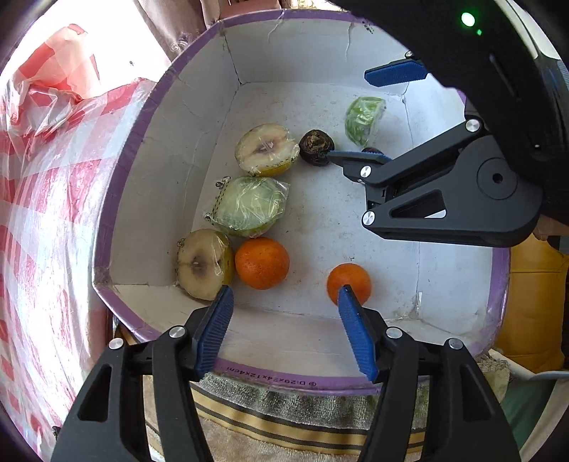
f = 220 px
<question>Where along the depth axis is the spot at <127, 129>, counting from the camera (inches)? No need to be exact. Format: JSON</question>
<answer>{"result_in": 5}</answer>
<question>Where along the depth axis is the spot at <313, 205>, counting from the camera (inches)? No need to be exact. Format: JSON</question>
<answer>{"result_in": 8}</answer>
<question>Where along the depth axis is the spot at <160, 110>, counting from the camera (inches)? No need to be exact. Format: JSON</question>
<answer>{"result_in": 6}</answer>
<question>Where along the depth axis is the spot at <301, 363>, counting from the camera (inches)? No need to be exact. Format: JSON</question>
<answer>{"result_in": 4}</answer>
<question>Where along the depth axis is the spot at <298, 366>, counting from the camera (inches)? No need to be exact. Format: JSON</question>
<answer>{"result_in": 4}</answer>
